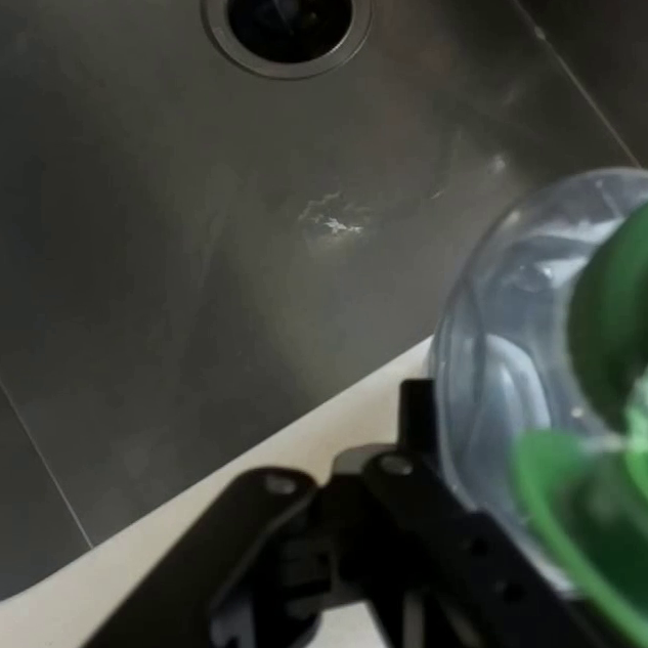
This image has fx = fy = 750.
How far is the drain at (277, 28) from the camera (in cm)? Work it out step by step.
Real size ~ 11.1 cm
Edges: (208, 28), (368, 28)
Apparent size = 368 - 208 = 160 px
Distance = focal length * real size / apparent size = 750 * 11.1 / 160 = 52.0 cm
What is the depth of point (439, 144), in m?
0.512
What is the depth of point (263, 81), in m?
0.514
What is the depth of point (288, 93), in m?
0.513
